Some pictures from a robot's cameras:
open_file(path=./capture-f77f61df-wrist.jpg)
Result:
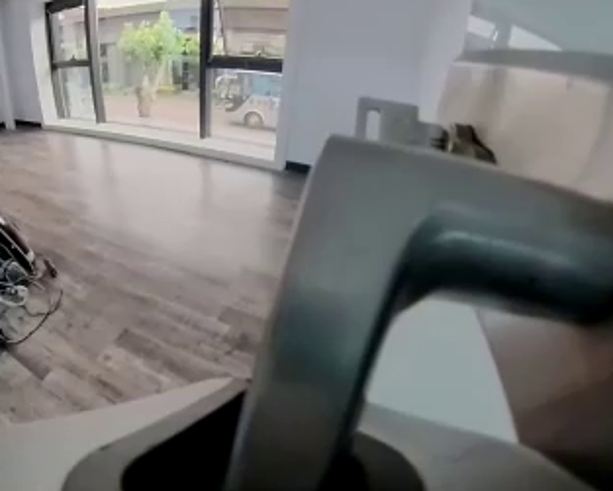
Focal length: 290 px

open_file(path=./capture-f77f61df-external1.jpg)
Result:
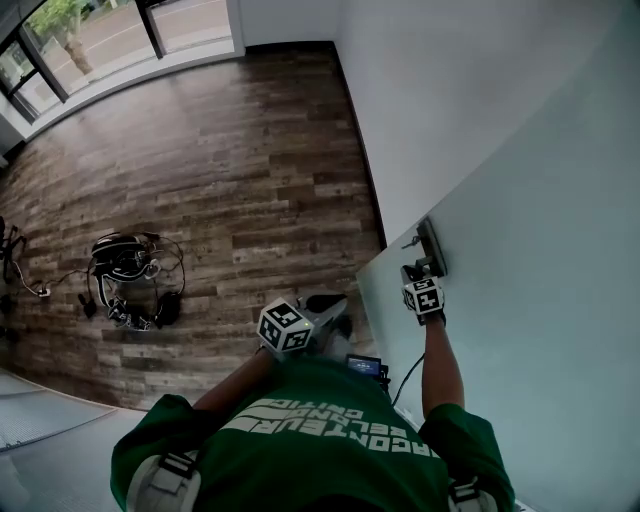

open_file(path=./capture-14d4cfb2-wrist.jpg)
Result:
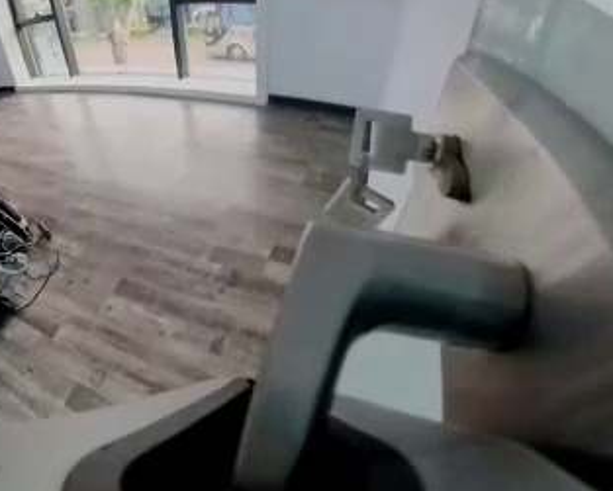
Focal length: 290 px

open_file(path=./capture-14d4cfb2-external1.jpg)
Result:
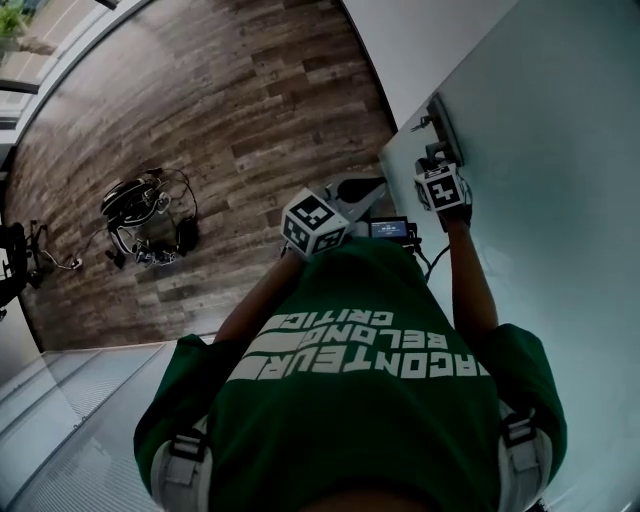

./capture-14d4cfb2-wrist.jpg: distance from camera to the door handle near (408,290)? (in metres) 0.07 m
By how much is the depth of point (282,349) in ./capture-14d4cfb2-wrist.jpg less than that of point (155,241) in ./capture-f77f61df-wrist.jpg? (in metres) 1.54 m
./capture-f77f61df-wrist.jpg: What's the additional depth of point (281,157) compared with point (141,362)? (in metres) 1.66 m
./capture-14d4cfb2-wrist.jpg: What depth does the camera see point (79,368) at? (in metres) 0.89 m
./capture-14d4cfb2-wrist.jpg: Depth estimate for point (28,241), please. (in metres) 1.16 m
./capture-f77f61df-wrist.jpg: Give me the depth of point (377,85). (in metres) 2.15 m
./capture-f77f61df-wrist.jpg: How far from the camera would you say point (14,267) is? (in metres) 1.02 m
